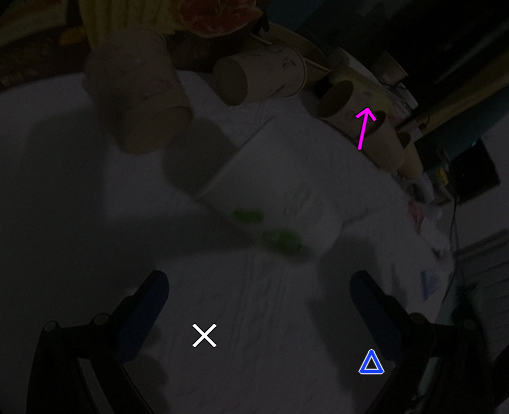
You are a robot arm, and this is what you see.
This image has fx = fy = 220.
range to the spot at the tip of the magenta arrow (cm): 25.8
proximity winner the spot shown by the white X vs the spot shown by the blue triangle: spot shown by the white X
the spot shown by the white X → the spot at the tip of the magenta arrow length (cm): 33.0
